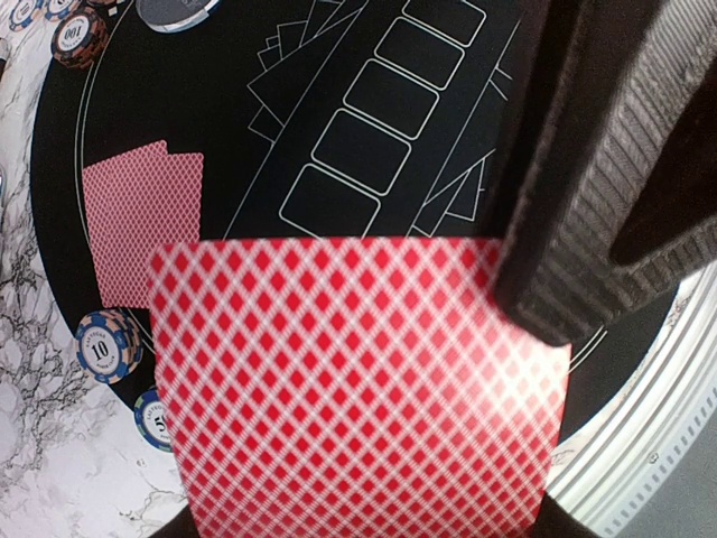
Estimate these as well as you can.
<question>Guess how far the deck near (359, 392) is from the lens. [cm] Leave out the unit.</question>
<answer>5.0</answer>
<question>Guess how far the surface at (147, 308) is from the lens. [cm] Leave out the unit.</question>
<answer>19.5</answer>
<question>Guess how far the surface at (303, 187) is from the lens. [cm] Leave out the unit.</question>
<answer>19.4</answer>
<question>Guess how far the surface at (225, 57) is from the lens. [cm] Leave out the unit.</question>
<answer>18.4</answer>
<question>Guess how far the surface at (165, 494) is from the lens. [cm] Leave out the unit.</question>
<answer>20.9</answer>
